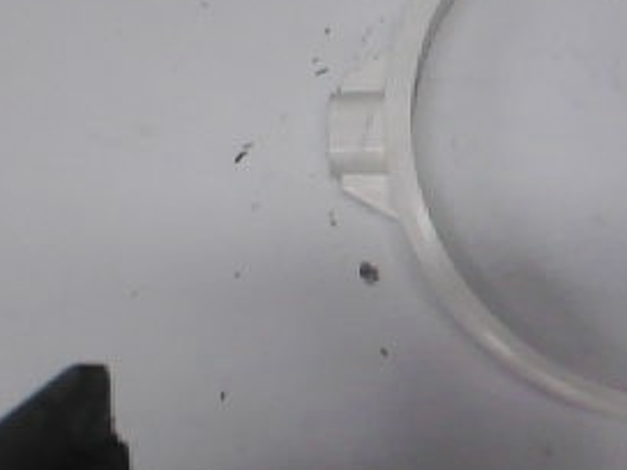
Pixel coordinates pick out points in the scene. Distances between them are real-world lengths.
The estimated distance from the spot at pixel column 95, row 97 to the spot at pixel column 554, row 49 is 101 mm.
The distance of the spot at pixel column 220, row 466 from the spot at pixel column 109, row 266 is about 49 mm.
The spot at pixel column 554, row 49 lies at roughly 244 mm from the camera.
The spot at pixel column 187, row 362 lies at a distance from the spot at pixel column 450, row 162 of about 71 mm.
